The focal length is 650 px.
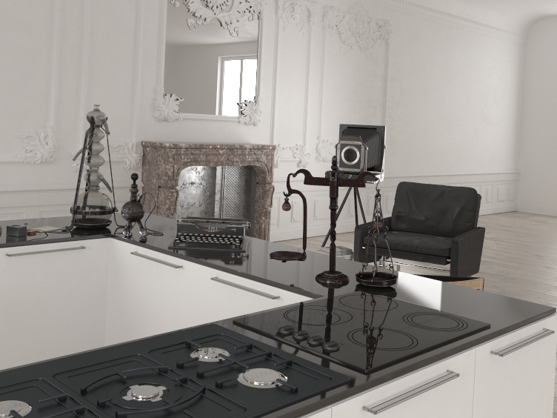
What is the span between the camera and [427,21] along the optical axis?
10.2m

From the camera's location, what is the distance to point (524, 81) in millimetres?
12740

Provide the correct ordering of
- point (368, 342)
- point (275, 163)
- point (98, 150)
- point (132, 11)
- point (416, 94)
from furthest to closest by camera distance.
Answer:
1. point (416, 94)
2. point (275, 163)
3. point (132, 11)
4. point (98, 150)
5. point (368, 342)

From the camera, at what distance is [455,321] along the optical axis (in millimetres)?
2094

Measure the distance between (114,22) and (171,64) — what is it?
31.2 inches

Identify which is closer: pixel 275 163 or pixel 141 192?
pixel 141 192

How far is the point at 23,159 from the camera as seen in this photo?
5934 millimetres

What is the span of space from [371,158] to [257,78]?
191cm

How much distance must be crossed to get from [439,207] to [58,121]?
375cm

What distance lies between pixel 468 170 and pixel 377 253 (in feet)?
20.5

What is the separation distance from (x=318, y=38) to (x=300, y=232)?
8.44ft

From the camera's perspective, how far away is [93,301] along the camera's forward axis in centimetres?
336

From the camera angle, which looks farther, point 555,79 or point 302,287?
point 555,79

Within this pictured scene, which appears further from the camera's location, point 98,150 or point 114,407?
point 98,150

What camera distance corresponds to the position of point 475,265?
616 cm

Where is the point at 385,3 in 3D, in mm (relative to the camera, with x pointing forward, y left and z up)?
(9362, -1577, 3016)

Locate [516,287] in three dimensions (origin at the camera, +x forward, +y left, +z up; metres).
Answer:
(6.54, -2.34, -0.76)

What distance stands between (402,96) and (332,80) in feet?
5.44

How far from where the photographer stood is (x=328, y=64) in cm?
869

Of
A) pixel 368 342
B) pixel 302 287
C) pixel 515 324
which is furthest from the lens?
pixel 302 287

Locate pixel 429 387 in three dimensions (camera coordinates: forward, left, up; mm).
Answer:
(1707, -382, -445)

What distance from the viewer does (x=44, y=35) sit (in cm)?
593

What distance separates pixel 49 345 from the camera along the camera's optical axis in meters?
3.23
